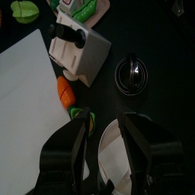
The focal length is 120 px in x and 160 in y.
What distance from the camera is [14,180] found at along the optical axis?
0.945 ft

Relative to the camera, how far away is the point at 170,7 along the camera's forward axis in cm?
35.4

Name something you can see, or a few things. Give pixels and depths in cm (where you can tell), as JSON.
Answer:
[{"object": "pot lid", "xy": [133, 75], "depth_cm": 25.5}, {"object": "white knife block", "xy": [79, 49], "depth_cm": 21.8}, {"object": "corn cob", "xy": [91, 124]}, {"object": "carrot", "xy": [65, 90], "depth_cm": 30.0}, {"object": "white bowl", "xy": [115, 156], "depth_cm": 24.5}]

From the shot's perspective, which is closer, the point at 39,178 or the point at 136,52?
the point at 39,178

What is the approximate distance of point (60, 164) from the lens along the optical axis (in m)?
0.070

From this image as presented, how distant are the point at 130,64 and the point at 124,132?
16.3 cm

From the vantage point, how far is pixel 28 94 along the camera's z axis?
1.130ft

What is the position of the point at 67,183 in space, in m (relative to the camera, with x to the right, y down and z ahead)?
(-0.017, 0.036, 0.066)

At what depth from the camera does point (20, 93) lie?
0.349 meters

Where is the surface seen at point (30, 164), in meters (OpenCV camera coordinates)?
(-0.165, 0.123, 0.294)

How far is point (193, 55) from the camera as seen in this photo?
1.023 ft

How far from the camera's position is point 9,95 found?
352mm

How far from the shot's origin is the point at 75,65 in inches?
8.91

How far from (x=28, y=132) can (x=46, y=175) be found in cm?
29.2

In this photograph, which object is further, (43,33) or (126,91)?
(43,33)

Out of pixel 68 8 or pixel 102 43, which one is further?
pixel 68 8

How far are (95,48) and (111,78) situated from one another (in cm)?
9.2

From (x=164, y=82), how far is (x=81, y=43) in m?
0.225
